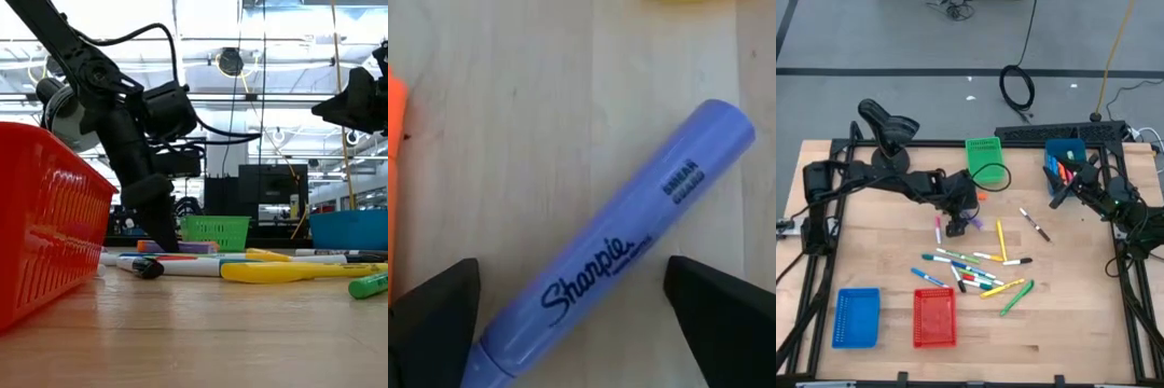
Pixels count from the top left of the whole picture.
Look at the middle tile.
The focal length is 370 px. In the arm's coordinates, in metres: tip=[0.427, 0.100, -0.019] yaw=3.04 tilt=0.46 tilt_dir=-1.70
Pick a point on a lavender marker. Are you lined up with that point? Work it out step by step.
Lavender marker: at (627, 244)
Where the gripper would land: (572, 270)
Gap right in the picture ≈ 0.012 m
Gap up in the picture ≈ 0.008 m
Picture right, in the arm's axes = (cos(yaw), sin(yaw)) = (cos(3.04), sin(3.04)) = (-0.995, 0.101)
Picture up, in the arm's axes = (-sin(yaw), cos(yaw)) = (-0.101, -0.995)
Move = gap right * picture right + gap up * picture up = 0.012 * (-0.995, 0.101) + 0.008 * (-0.101, -0.995) = (-0.013, -0.007) m
Target = tip + move = (0.427, 0.100) + (-0.013, -0.007) = (0.414, 0.093) m
Distance to move = sqrt((-0.013)^2 + (-0.007)^2) = 0.015 m
Lined up (within 0.02 m)? 0.015 < 0.02, so yes
